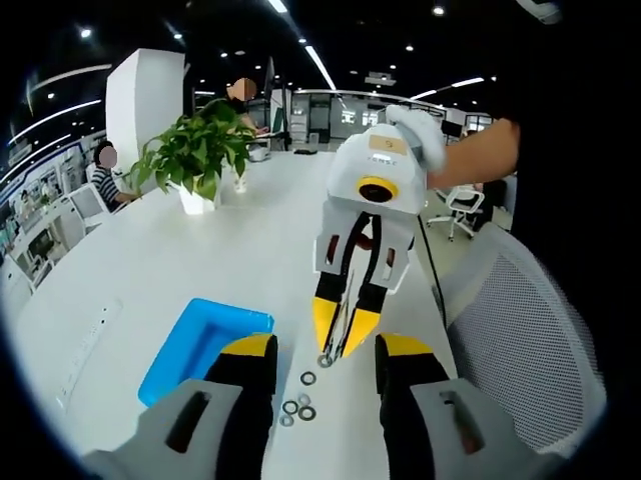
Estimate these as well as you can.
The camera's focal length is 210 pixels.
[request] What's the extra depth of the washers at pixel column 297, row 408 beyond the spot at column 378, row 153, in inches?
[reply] 2.3 inches.
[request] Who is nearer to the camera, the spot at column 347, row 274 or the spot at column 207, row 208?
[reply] The spot at column 347, row 274.
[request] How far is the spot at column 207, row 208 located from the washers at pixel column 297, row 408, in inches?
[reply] 23.9 inches.
